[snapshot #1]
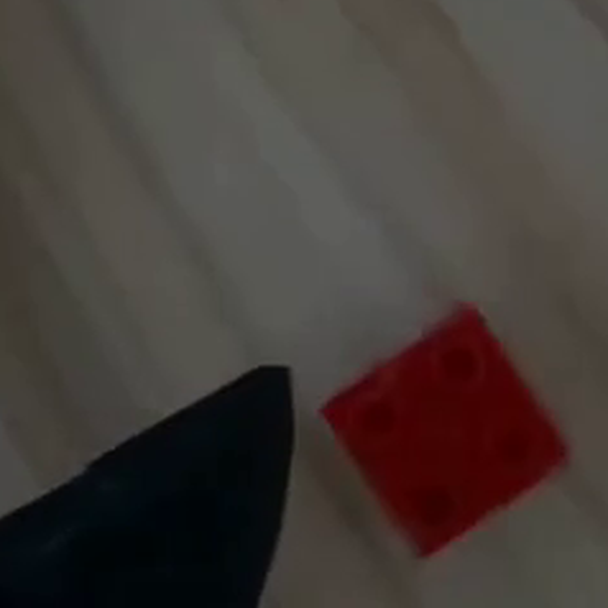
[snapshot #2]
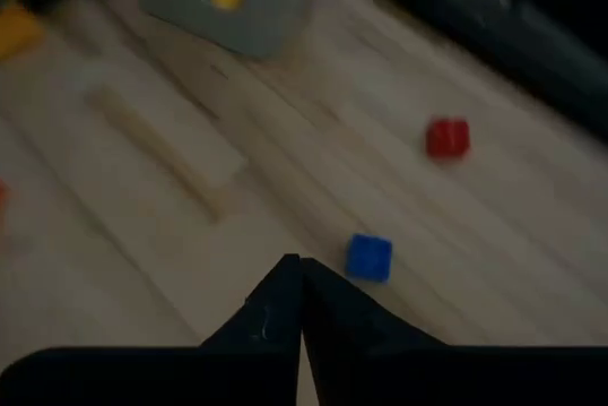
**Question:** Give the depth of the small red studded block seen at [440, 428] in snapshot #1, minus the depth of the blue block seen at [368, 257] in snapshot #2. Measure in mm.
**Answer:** -148 mm

